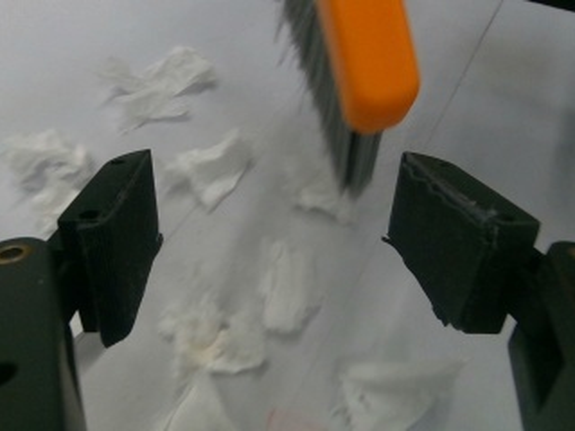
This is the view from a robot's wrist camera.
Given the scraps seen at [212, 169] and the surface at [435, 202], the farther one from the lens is the scraps seen at [212, 169].
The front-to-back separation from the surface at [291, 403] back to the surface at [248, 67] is 12.1 cm.
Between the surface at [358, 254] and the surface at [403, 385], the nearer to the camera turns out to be the surface at [403, 385].
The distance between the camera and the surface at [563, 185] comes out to 23.9 cm.
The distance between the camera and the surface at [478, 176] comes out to 23.7 cm.
